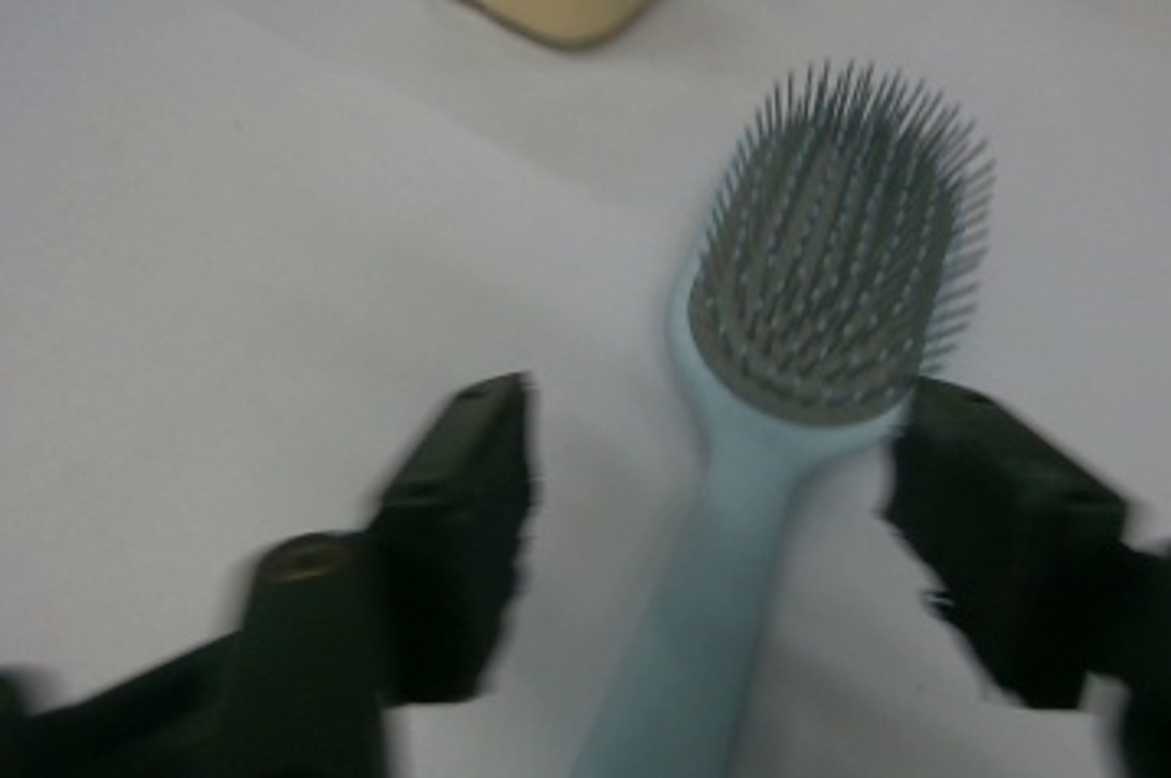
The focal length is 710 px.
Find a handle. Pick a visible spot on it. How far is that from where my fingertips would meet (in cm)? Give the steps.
Where the fingertips would meet: at (699, 433), depth ≈ 11.2 cm
Handle: at (662, 737), depth ≈ 15.0 cm
Ahead = object depth - fingertip depth = 15.0 - 11.2 = 3.8 cm
Right of the fingertips ≈ -0.5 cm
Down from the fingertips ≈ 6.7 cm
Straight-line distance = √(ahead² + right² + down²) = √(3.8² + (-0.5)² + 6.7²) = 7.7 cm
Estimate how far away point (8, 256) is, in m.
0.19
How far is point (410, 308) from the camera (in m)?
0.20
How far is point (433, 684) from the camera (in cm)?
7.4
